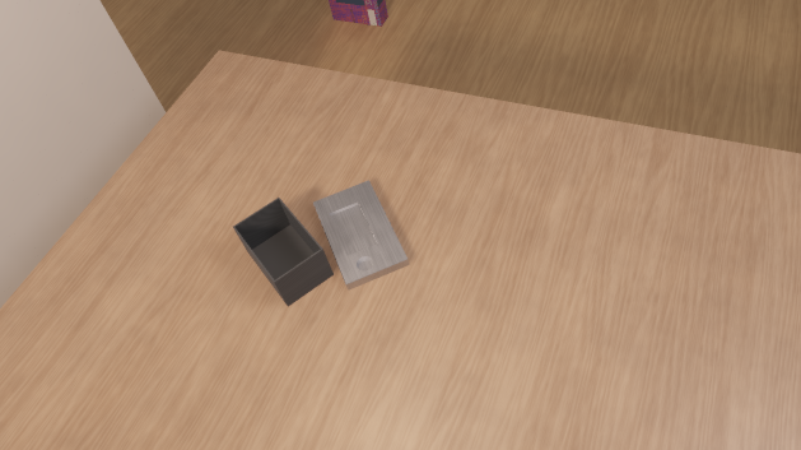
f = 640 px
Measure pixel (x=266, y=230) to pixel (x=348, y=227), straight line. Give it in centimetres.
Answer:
roughly 9 centimeters
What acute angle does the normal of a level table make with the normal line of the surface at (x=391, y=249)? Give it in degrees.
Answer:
roughly 0°
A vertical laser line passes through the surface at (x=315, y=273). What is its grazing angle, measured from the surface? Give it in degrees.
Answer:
roughly 0°
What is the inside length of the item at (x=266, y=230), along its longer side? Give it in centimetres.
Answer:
roughly 9 centimeters
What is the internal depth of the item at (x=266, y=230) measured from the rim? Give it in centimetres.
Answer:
roughly 5 centimeters
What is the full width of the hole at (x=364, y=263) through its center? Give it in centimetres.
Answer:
roughly 2 centimeters
